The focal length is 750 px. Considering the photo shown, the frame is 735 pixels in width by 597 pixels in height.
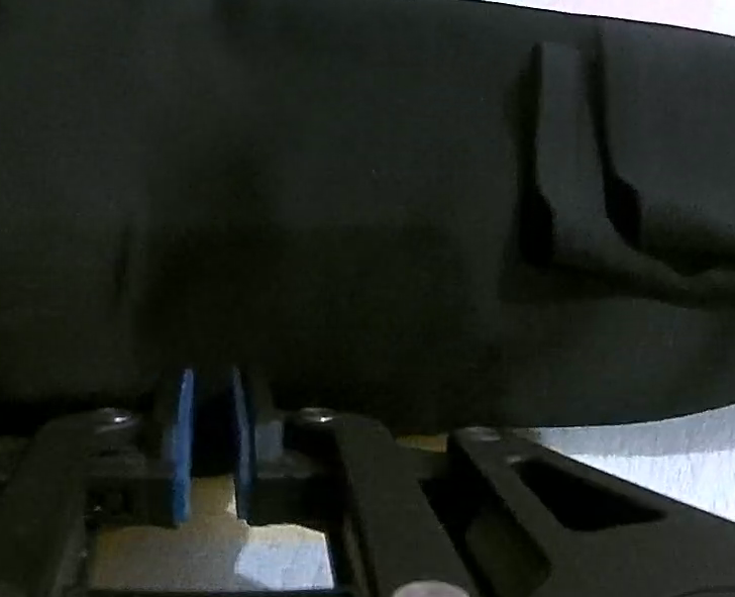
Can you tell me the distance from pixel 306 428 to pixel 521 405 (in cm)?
7.6

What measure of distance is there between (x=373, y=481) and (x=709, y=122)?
16.4 centimetres

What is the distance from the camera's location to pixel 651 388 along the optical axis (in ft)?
0.536

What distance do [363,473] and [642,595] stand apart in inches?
1.41

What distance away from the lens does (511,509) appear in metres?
0.078

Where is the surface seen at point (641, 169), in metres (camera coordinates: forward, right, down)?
(0.187, 0.073, -0.031)

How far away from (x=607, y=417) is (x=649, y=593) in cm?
10.5

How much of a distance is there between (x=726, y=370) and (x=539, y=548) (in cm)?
11.5

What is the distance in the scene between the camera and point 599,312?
0.560 ft

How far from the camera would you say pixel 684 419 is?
161 mm

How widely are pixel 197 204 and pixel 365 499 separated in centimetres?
11.3

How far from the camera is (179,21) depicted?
0.213 meters

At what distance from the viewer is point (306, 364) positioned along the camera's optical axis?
16.0cm

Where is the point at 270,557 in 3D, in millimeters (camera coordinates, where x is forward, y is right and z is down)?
(135, -17, 48)

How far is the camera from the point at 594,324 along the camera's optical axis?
170 millimetres

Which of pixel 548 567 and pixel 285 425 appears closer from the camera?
pixel 548 567

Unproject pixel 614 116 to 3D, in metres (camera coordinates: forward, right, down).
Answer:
(0.200, 0.071, -0.048)

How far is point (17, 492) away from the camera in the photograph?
0.237 feet

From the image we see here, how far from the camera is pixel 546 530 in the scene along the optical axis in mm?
73
